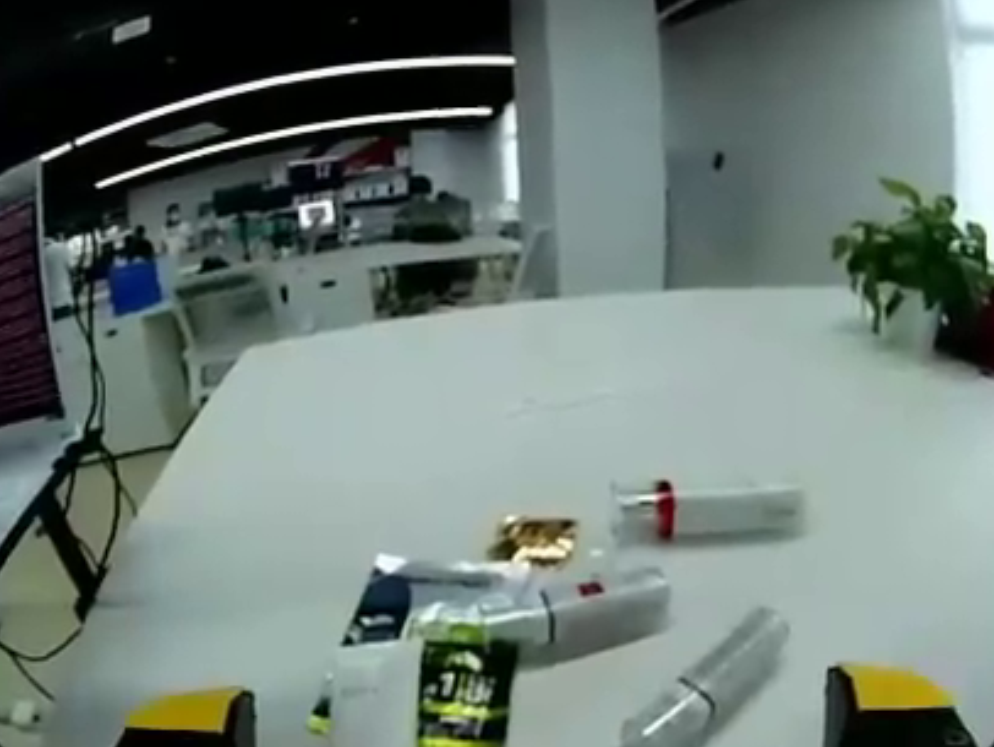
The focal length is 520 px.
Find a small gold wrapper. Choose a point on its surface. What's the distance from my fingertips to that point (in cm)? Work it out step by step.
Where the fingertips would meet: pixel (517, 641), depth ≈ 12.4 cm
Small gold wrapper: pixel (525, 540), depth ≈ 41.1 cm
Ahead = object depth - fingertip depth = 41.1 - 12.4 = 28.7 cm
Right of the fingertips ≈ 0.1 cm
Down from the fingertips ≈ 2.9 cm
Straight-line distance = √(ahead² + right² + down²) = √(28.7² + 0.1² + 2.9²) = 28.8 cm
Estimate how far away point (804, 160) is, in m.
2.38
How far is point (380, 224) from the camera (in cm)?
455.1
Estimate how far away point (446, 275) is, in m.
3.36
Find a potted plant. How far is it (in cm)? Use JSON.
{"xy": [926, 255], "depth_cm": 73.2}
